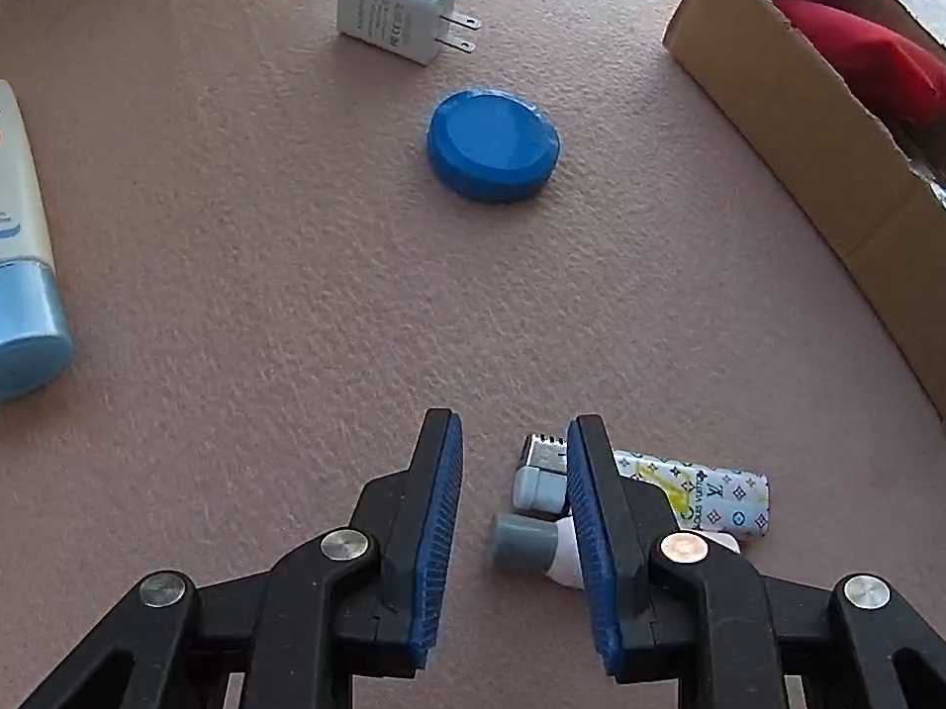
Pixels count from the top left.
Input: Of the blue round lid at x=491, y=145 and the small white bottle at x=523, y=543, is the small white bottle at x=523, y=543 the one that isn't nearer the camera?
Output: No.
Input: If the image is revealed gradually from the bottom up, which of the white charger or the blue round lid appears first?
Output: The blue round lid.
